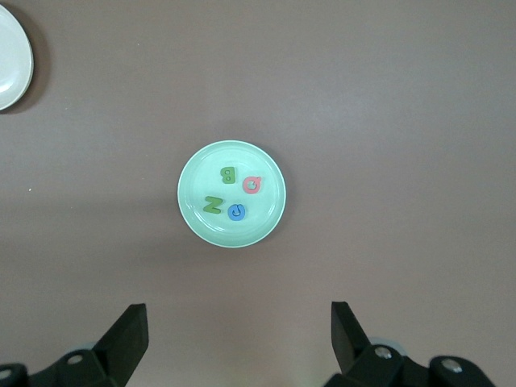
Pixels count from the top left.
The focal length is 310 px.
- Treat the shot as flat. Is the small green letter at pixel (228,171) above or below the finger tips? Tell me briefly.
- The small green letter at pixel (228,171) appears above the finger tips in the shot.
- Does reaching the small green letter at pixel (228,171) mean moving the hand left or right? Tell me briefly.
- Left, that's it.
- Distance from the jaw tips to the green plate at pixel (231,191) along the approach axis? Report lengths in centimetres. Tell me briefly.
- About 43.0 cm along the axis.
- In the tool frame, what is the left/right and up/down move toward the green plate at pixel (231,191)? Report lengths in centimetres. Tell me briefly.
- The move is 3.8 cm left and 1.6 cm up.
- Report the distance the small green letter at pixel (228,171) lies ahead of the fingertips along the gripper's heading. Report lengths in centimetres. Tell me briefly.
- It's 43.0 cm.
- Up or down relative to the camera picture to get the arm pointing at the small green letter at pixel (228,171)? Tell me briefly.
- Up, in its own frame.
